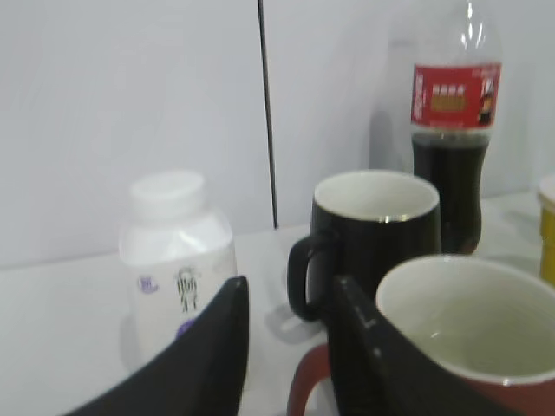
I need to center on the handle at pixel 316,243. Shift left or right? -> Right
